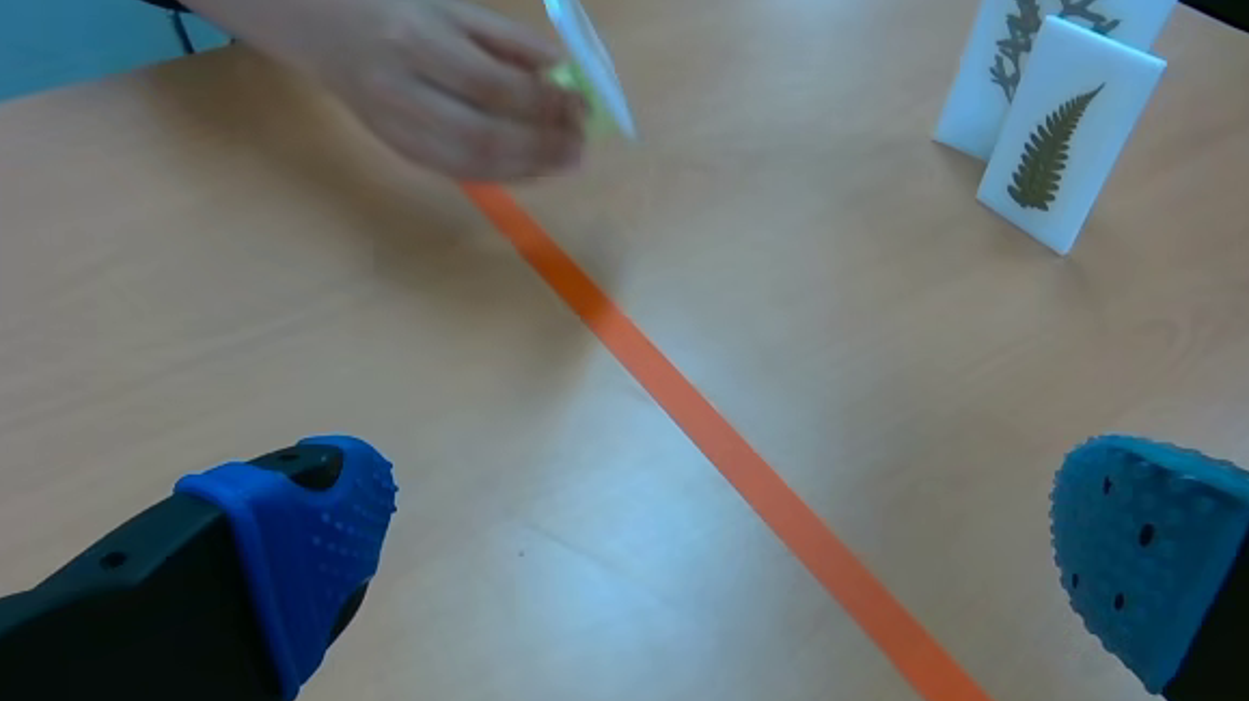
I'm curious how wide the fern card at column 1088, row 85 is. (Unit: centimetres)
~6.1 centimeters

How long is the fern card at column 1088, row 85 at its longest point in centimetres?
~10.1 centimeters

